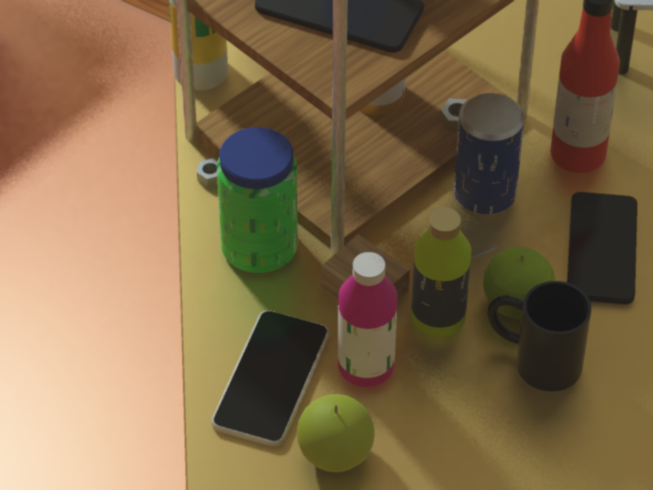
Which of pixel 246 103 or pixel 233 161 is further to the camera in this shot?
pixel 246 103

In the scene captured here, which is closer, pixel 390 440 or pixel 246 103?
pixel 390 440

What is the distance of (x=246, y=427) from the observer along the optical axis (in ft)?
7.057

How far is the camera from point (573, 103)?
2.301 meters

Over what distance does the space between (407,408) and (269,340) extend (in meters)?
0.156

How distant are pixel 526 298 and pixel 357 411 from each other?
199mm

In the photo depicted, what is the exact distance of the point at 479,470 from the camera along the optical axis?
2.130 m

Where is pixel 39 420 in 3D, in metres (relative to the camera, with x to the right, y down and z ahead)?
(-0.374, 0.229, 2.925)

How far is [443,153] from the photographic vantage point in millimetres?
2372

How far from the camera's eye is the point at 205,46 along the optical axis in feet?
7.882

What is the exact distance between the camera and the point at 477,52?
8.172 ft

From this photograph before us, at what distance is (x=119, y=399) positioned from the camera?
2.947 metres

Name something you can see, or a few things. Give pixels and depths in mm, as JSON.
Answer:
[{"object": "jar", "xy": [257, 199], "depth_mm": 2192}, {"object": "bottle", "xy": [441, 275], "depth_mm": 2160}]

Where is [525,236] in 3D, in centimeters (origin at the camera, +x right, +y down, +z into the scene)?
(20.5, -0.9, 231.8)

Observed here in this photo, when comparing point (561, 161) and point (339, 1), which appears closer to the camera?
point (339, 1)

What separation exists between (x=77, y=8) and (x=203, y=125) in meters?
1.082

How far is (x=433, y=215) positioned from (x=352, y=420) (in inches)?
8.44

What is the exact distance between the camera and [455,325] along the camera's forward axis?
2227 millimetres
